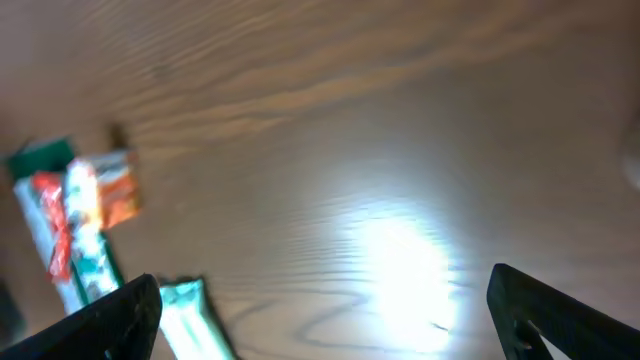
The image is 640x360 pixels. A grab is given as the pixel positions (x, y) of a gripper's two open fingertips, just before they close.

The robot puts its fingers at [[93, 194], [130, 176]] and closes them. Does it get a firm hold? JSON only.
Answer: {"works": true}

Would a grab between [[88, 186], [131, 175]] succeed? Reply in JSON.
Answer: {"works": true}

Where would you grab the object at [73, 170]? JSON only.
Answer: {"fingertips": [[103, 149], [118, 225]]}

